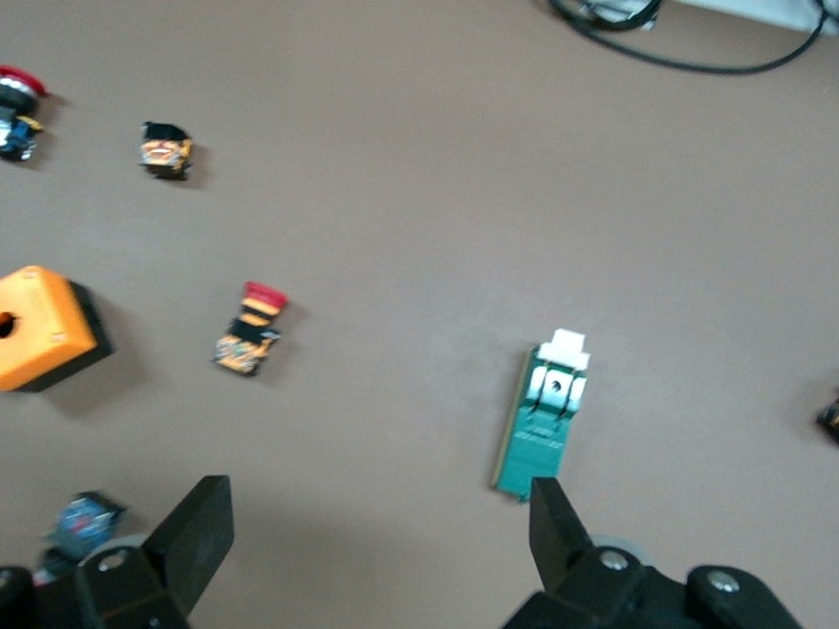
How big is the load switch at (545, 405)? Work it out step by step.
True size ~ 13.9 cm
Edge pixels: (517, 499), (568, 331)
Size in pixels = sqrt((568 - 517)**2 + (499 - 331)**2) = 176 px
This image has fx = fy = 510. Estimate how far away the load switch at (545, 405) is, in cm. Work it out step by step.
Distance = focal length * true size / size in pixels = 510 * 13.9 / 176 = 40.3 cm
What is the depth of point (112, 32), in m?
0.509
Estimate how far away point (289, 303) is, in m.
0.455
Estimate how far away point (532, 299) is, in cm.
45.4
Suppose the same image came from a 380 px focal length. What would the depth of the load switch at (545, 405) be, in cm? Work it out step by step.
Distance = focal length * true size / size in pixels = 380 * 13.9 / 176 = 30.0 cm
